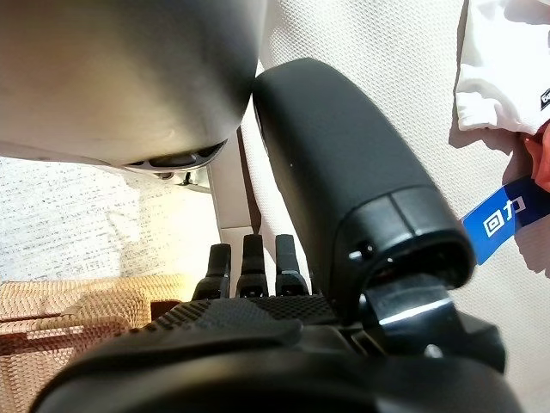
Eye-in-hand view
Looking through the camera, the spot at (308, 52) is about 10 in away.
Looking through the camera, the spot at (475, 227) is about 10 in away.
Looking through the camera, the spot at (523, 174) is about 9 in away.
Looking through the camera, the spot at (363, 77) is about 10 in away.
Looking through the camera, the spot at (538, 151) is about 9 in away.
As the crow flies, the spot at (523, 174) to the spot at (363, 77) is 7 in.
